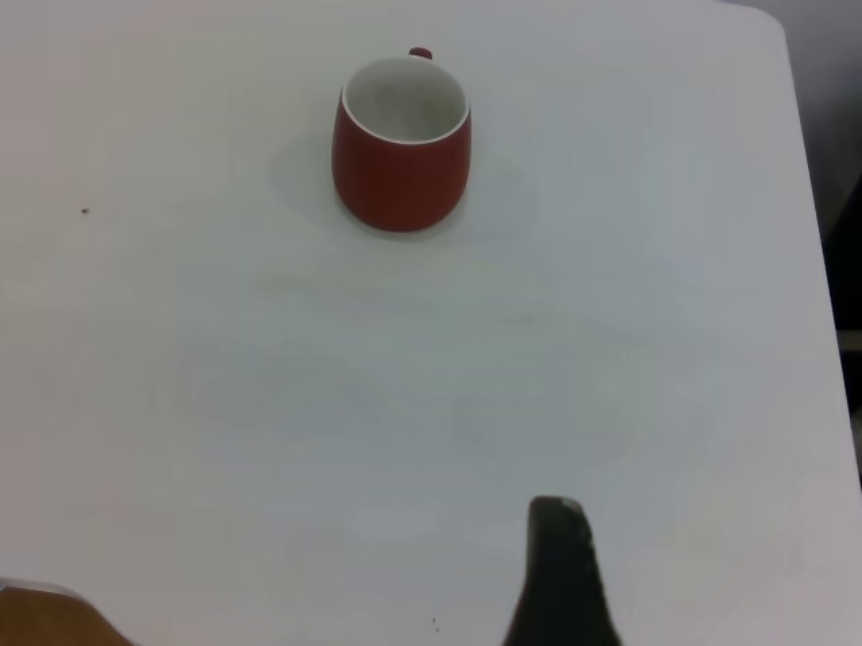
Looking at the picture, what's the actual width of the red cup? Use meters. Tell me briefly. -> roughly 0.090 m
